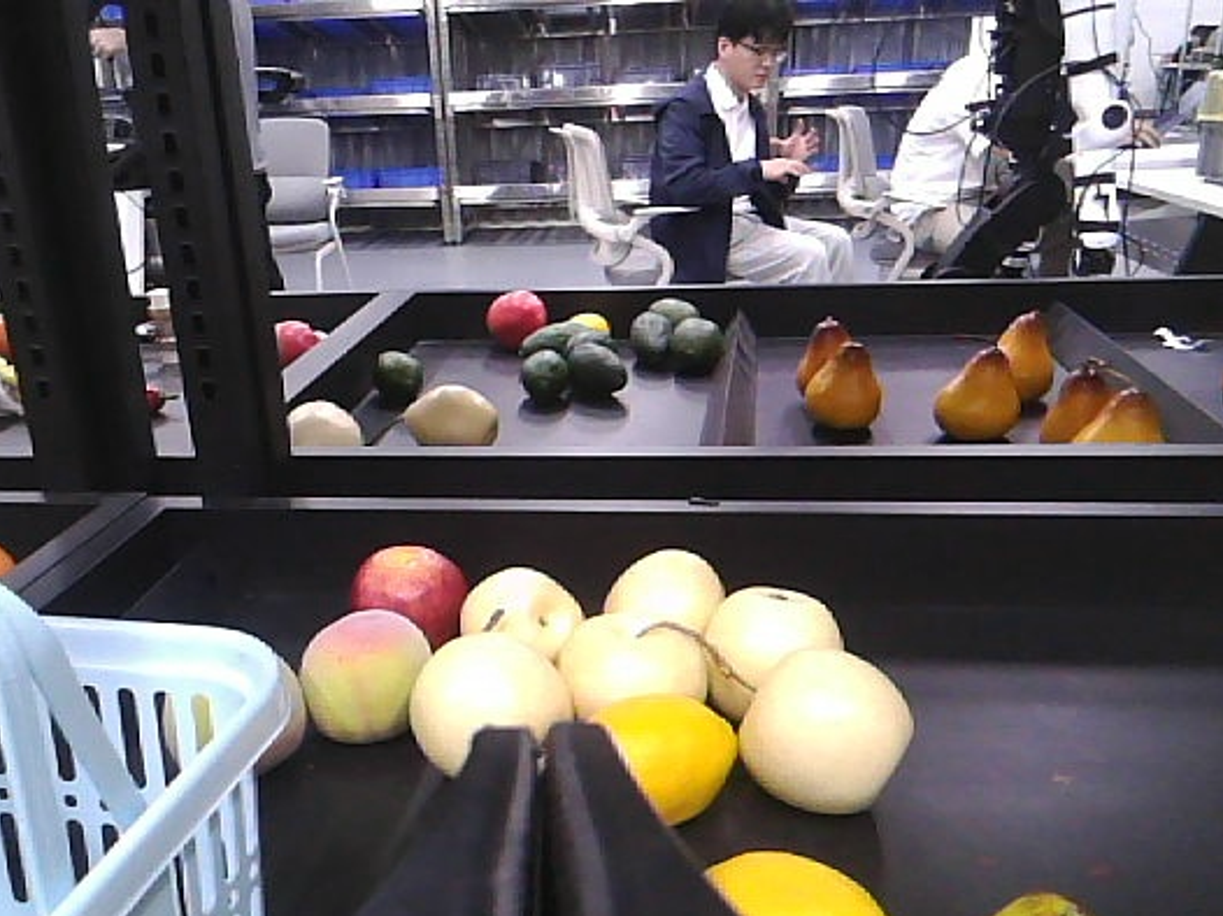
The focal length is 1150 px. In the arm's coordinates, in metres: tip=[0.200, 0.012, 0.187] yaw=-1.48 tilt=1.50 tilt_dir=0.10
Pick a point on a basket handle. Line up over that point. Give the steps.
Basket handle: pixel (22, 661)
Going straight down, the gripper lands: below the picture
Offset right in the picture ≈ -0.129 m
Offset up in the picture ≈ 0.157 m
Picture right, in the arm's axes = (cos(yaw), sin(yaw)) = (cos(-1.48), sin(-1.48)) = (0.091, -0.996)
Picture up, in the arm's axes = (-sin(yaw), cos(yaw)) = (0.996, 0.091)
Move = offset right × picture right + offset up × picture up = -0.129 × (0.091, -0.996) + 0.157 × (0.996, 0.091) = (0.145, 0.143) m
Goal = tip + move = (0.200, 0.012) + (0.145, 0.143) = (0.345, 0.155) m
Length of the move = √(0.145² + 0.143²) = 0.204 m
Already lined up (within 0.02 m)? 0.204 ≥ 0.02, so no
